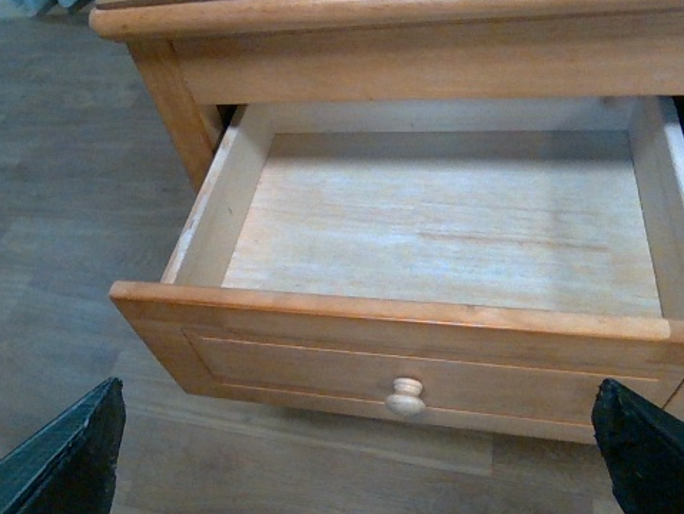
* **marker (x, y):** Can't see any marker
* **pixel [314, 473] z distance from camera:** 0.664 m
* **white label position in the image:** No white label visible
